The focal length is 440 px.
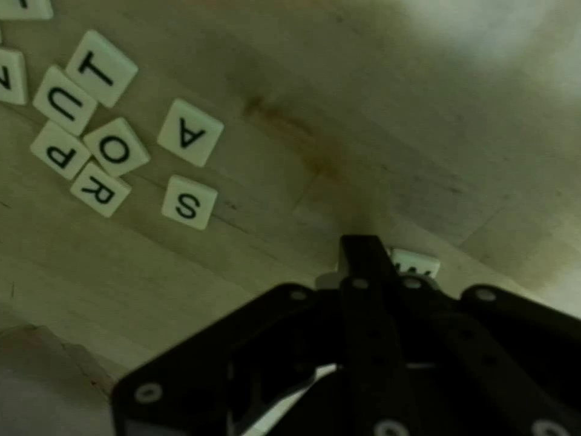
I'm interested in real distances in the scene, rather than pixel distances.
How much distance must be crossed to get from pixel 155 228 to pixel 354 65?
0.10 m

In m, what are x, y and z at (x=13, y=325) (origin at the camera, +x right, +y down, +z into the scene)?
(-0.150, 0.058, 0.236)

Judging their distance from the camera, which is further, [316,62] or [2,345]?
[2,345]

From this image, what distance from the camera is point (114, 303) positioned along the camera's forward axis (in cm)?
21.4

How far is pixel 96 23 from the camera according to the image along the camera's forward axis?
142 mm

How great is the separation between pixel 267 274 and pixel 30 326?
140 millimetres

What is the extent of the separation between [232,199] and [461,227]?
0.09 metres

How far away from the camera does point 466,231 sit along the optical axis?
16.7 cm

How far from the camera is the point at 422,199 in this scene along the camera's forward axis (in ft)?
0.53

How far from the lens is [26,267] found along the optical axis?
209 millimetres

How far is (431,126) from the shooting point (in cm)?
14.7

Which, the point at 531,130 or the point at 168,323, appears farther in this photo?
the point at 168,323

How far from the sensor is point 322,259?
0.600 ft

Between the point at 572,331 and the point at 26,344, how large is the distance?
25.4 centimetres

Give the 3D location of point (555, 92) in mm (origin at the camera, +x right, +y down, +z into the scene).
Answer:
(79, -38, 136)

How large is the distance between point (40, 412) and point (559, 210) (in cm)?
30.5

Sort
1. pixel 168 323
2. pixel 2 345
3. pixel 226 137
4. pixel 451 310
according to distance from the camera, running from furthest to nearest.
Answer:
pixel 2 345 > pixel 168 323 > pixel 226 137 > pixel 451 310

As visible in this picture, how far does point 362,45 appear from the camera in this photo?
0.445ft

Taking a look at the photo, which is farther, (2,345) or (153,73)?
(2,345)

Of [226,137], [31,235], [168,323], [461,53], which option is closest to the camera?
[461,53]

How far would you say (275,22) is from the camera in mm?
135

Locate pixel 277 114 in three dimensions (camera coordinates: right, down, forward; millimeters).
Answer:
(-4, -35, 151)

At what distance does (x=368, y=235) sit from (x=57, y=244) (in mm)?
138
